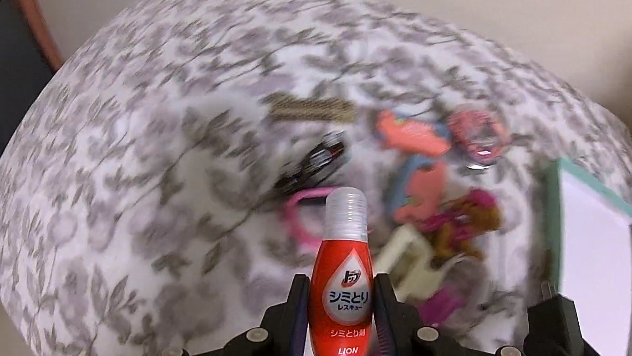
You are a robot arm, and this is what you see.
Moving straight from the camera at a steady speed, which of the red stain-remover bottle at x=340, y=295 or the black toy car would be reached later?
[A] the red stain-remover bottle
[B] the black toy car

[B]

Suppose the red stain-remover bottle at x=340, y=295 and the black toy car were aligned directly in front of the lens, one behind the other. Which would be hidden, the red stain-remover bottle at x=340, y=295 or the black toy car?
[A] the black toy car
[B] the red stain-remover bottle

[A]

